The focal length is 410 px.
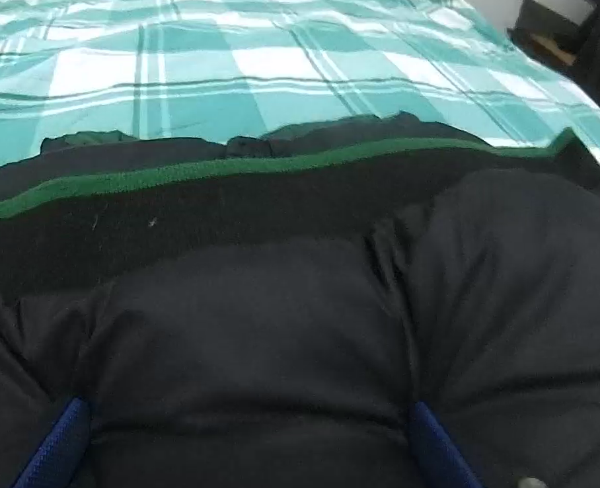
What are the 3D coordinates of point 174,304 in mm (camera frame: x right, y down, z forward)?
(-36, 17, 114)

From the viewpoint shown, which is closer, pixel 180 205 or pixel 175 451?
pixel 175 451

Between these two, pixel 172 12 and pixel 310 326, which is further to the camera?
pixel 172 12

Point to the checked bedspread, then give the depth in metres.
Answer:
(184,51), 0.381 metres

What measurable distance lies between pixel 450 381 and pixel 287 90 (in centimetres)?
29.4

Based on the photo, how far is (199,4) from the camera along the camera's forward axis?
1.787 ft

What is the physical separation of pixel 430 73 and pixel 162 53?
1.036ft

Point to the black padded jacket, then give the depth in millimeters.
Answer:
[250, 328], 114 millimeters

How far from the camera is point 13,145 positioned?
0.764 feet

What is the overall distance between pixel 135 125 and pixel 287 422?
240mm

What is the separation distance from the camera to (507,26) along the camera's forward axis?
1482 mm

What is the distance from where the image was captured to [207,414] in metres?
0.100

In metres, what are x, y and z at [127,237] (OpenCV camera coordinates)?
(-0.061, -0.003, 0.136)

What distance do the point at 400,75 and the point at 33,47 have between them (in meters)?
0.439

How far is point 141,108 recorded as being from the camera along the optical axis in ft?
0.934

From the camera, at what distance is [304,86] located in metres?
0.359

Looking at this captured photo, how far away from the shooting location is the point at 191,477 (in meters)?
0.087

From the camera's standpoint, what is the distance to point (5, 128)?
0.247 meters

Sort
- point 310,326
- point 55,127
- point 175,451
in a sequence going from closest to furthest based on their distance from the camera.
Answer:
point 175,451, point 310,326, point 55,127
